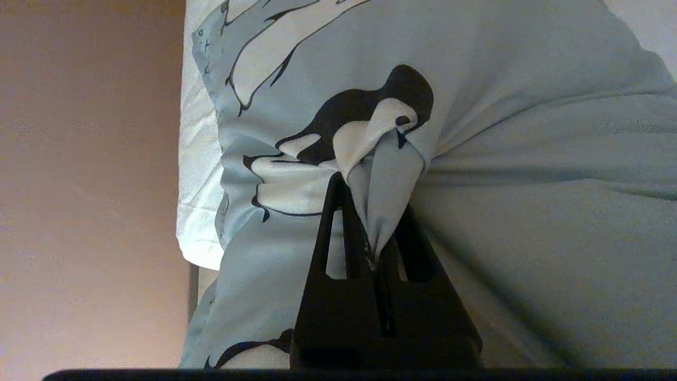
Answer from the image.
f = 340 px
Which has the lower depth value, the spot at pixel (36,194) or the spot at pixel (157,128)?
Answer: spot at pixel (36,194)
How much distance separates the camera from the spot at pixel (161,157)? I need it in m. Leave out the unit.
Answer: 1.57
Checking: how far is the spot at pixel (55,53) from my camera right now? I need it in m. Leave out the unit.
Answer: 1.23
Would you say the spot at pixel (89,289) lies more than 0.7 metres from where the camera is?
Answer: Yes
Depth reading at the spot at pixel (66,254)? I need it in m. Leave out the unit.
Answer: 1.30
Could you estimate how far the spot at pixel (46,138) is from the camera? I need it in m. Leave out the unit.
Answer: 1.23
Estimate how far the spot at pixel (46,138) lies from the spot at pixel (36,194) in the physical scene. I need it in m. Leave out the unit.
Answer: 0.20
